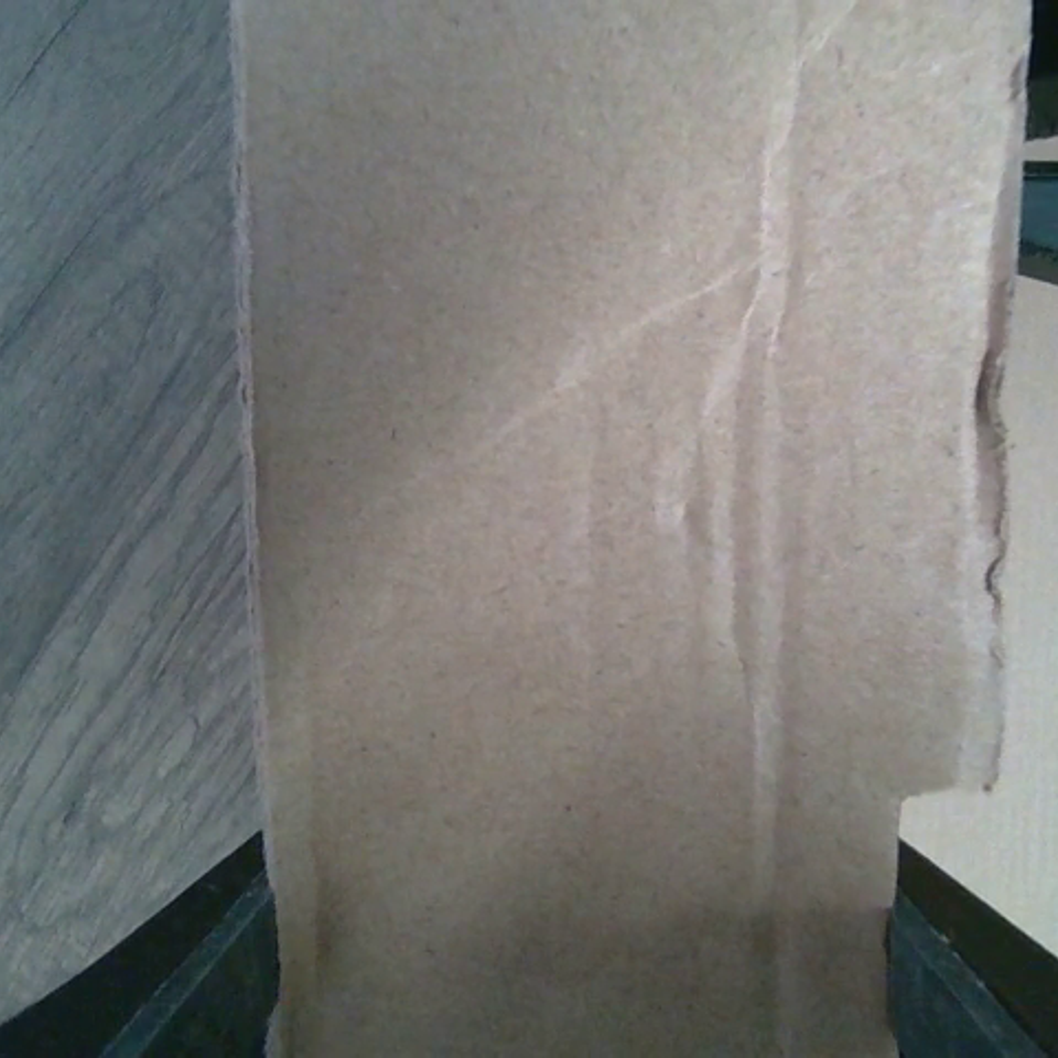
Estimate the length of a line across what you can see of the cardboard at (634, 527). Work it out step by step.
Actual span ≈ 5.8 cm
Edge pixels: (258, 527), (997, 527)
Apparent span = 997 − 258 = 739 px
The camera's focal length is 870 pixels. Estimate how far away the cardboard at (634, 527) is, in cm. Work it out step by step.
Depth = focal length × actual span ÷ apparent span = 870 × 5.8 ÷ 739 = 6.8 cm
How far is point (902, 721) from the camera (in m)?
0.067
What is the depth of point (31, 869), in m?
0.274
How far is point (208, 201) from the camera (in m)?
0.253
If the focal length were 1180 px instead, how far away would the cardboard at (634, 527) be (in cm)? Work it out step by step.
Depth = focal length × actual span ÷ apparent span = 1180 × 5.8 ÷ 739 = 9.3 cm
